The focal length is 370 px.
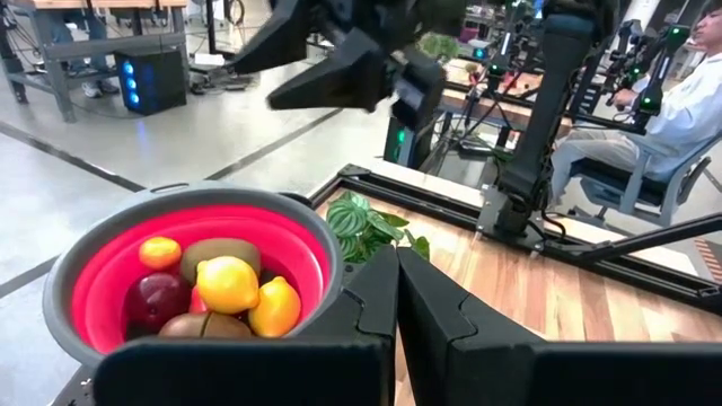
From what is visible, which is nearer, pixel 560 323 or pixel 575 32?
pixel 575 32

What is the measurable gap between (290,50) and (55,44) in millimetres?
3317

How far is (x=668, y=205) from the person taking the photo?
1.53m

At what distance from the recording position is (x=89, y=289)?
25.9cm

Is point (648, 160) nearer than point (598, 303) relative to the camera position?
No

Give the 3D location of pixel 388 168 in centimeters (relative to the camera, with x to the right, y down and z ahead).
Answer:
(6.3, -9.2, 90.2)

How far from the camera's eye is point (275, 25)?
255 mm

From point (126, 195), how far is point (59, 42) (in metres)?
1.51

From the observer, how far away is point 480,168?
2.73 m

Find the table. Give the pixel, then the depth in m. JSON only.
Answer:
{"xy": [496, 288], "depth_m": 0.606}

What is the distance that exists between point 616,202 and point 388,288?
218.1cm

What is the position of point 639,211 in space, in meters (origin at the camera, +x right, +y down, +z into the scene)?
(1.261, 0.024, 1.653)

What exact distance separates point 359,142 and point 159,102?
70.76 inches

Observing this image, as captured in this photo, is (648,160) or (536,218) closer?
(536,218)

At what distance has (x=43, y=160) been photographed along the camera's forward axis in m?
2.30

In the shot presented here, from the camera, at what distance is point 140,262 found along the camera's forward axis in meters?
0.30

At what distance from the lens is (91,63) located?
9.901 feet

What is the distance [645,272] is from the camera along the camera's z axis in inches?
26.51
